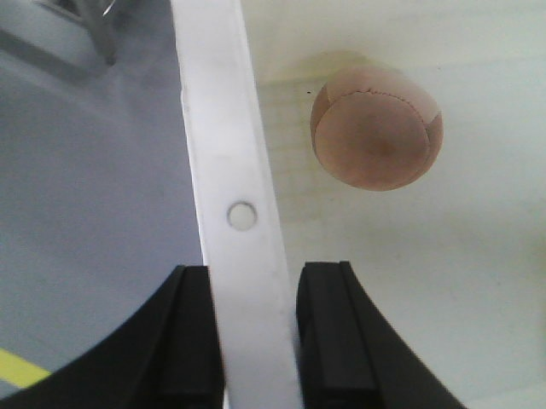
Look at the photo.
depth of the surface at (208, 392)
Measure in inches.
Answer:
2.9 inches
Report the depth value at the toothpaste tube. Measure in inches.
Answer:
Not in the image
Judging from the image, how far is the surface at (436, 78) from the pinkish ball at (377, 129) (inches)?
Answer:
4.5 inches
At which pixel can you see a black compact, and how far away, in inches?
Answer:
Not in the image
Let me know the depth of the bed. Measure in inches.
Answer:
Not in frame
